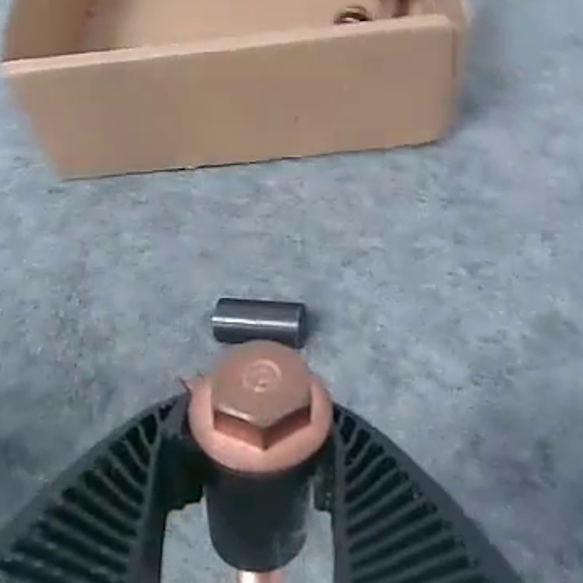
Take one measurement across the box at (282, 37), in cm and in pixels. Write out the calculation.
True size ≈ 19.6 cm
Endpoints: (4, 37), (463, 37)
Size in pixels = 463 - 4 = 459 px
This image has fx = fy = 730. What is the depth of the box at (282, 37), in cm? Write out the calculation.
Depth = focal length × true size / size in pixels = 730 × 19.6 / 459 = 31.2 cm
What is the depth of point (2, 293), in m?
0.320
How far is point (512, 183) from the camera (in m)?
0.319
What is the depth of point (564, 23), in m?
0.371
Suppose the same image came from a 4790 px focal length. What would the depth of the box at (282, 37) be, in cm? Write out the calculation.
Depth = focal length × true size / size in pixels = 4790 × 19.6 / 459 = 204.5 cm
